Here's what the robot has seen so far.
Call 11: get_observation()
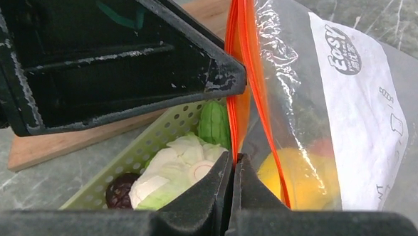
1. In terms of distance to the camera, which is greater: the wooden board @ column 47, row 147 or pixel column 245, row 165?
The wooden board @ column 47, row 147
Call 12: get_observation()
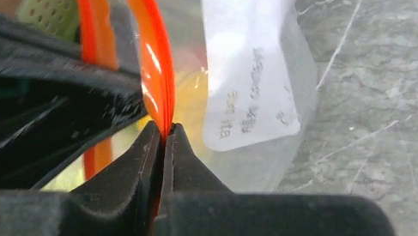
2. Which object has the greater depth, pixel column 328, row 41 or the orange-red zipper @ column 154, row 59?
Pixel column 328, row 41
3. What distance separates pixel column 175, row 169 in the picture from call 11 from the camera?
289 mm
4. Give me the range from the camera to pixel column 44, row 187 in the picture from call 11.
480 mm
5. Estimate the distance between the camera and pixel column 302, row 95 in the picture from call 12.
391 mm
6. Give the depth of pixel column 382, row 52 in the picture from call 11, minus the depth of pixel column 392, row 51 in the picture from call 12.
-238 mm
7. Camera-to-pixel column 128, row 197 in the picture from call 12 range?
75 mm
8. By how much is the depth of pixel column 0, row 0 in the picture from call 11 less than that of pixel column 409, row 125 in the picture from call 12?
293 mm
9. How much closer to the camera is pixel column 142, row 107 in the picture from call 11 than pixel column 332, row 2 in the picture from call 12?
278 mm
